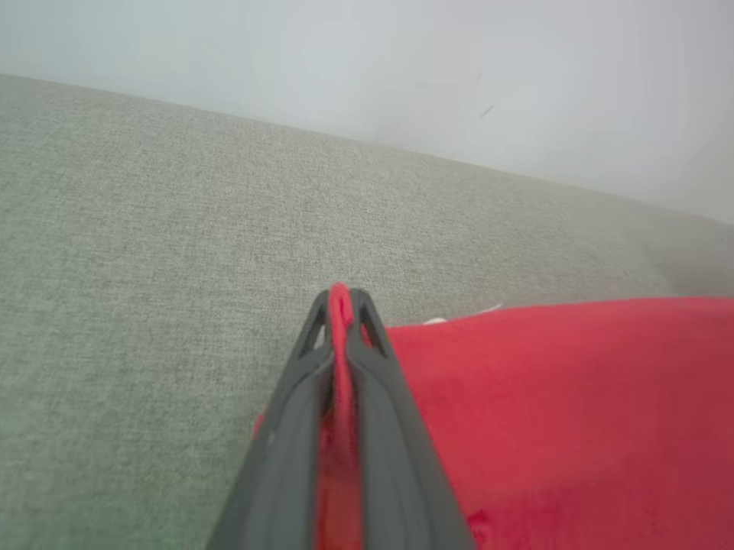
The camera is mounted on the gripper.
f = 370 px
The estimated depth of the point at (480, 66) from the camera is 0.434 m.
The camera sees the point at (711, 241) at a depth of 0.414 m.
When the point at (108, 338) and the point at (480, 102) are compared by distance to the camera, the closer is the point at (108, 338).
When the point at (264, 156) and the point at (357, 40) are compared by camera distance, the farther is the point at (357, 40).
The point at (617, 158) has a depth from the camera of 0.558 m.
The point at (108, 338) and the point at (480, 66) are 0.463 m apart.
